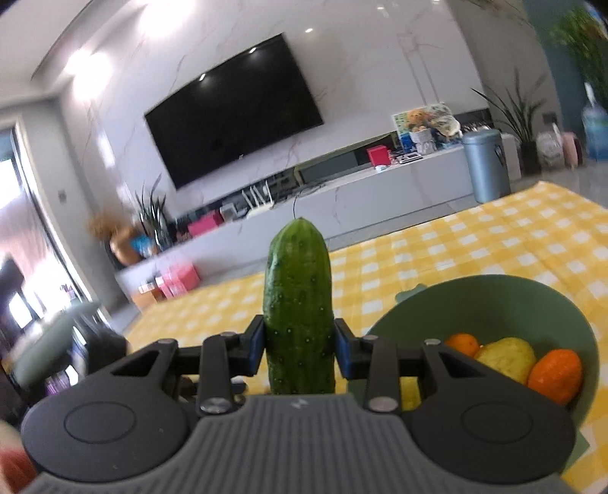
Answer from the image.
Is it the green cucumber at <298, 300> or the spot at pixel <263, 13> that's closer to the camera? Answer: The green cucumber at <298, 300> is the nearer one.
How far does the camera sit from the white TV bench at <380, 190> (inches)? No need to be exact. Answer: I'd estimate 66 inches.
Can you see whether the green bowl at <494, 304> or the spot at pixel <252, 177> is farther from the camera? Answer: The spot at pixel <252, 177> is the farther one.
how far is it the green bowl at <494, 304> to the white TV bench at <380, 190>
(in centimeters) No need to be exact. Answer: About 154 centimeters.
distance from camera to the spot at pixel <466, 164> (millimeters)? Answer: 1475 millimeters or so.
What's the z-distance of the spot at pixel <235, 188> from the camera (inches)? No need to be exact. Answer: It's 82 inches away.
